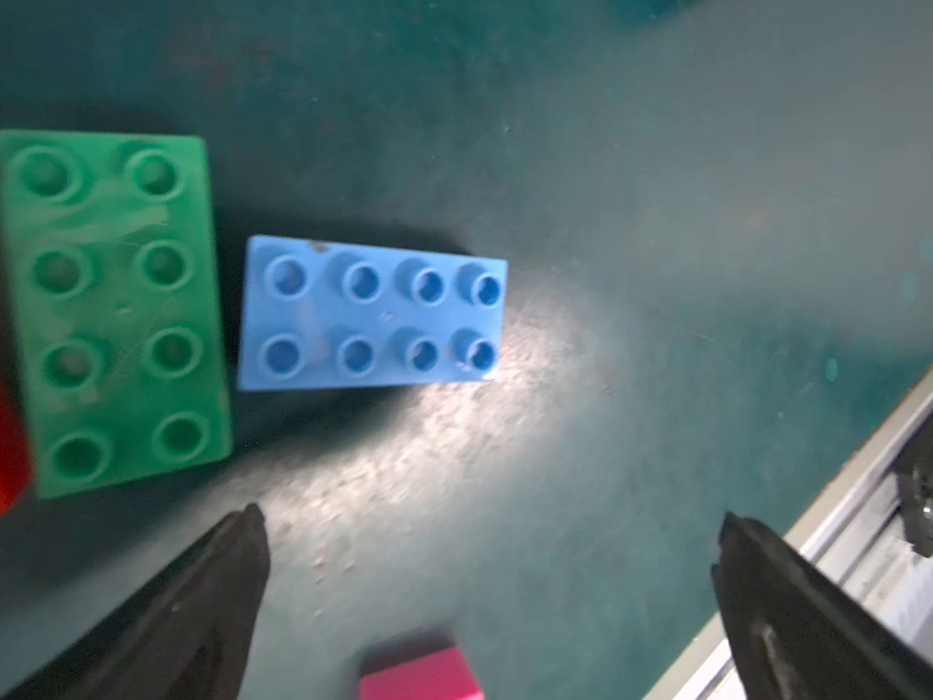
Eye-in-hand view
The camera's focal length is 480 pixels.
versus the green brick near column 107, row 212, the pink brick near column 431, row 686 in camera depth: farther
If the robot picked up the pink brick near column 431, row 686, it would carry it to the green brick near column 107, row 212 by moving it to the left in the frame.
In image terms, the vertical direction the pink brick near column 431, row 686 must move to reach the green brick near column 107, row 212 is up.
